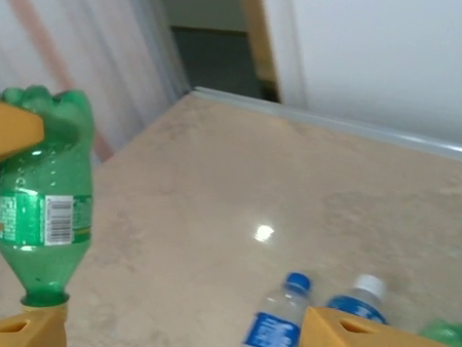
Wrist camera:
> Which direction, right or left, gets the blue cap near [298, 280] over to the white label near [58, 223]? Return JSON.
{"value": "left"}
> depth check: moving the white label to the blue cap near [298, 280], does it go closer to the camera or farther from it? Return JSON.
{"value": "farther"}
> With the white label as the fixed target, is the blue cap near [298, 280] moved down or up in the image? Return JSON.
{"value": "up"}
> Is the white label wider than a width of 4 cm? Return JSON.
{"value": false}
